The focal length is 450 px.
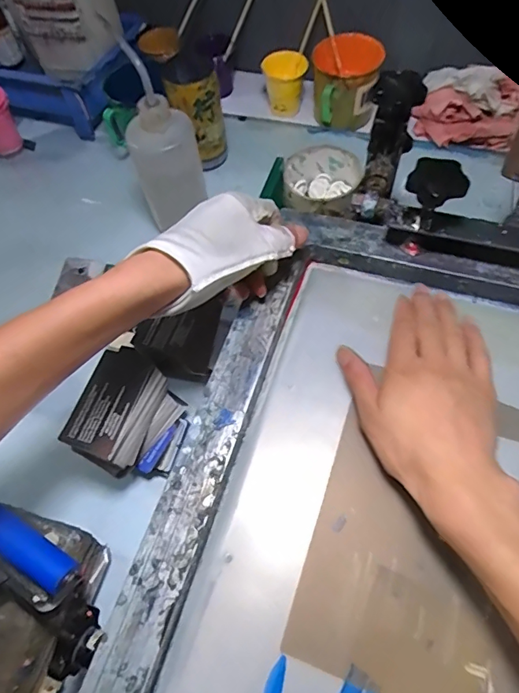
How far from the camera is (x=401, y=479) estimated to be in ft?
1.02

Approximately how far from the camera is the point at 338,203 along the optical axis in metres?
0.46

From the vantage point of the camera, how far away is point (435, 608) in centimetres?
30.3

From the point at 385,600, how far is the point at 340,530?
52 mm

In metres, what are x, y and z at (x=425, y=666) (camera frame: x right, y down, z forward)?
(0.105, 0.203, 0.289)

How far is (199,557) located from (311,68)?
648mm

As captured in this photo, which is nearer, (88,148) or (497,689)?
(497,689)

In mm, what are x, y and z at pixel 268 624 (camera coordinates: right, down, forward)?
(6, 200, 327)

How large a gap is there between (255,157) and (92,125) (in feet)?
0.84

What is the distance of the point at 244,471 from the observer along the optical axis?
1.180ft

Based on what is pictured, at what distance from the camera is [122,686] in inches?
10.87

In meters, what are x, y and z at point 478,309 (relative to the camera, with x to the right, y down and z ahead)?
(0.193, -0.032, 0.400)

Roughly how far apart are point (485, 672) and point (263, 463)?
194 millimetres

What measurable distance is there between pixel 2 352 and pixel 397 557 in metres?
0.29

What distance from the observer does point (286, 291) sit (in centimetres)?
40.1

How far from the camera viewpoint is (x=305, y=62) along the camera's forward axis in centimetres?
66.5

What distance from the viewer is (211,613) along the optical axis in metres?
0.32

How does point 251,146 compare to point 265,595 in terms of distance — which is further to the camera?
point 251,146

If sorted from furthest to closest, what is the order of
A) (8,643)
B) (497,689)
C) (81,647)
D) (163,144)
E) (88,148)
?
1. (88,148)
2. (163,144)
3. (8,643)
4. (81,647)
5. (497,689)

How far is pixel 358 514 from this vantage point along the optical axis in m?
0.33

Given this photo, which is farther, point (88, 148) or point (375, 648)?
point (88, 148)

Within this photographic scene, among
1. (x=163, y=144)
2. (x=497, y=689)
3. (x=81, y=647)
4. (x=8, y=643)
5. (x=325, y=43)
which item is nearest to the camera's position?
(x=497, y=689)

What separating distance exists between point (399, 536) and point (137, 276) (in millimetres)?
258
